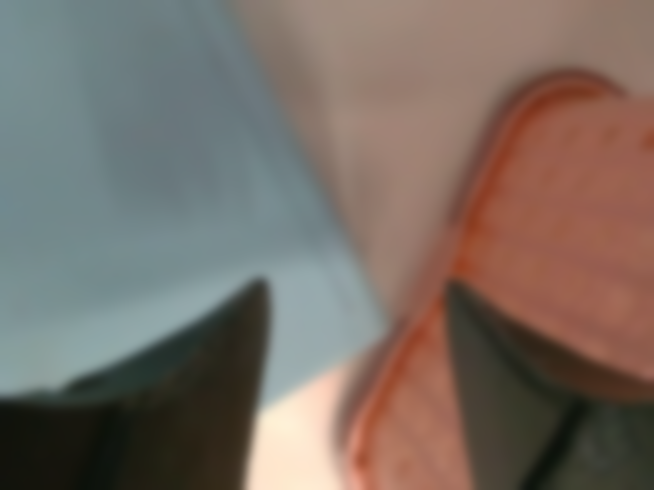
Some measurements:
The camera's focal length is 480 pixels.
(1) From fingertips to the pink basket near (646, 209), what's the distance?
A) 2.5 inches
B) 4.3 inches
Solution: B
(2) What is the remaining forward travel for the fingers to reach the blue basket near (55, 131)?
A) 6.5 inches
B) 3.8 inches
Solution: B
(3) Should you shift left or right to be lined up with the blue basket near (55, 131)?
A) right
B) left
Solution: B
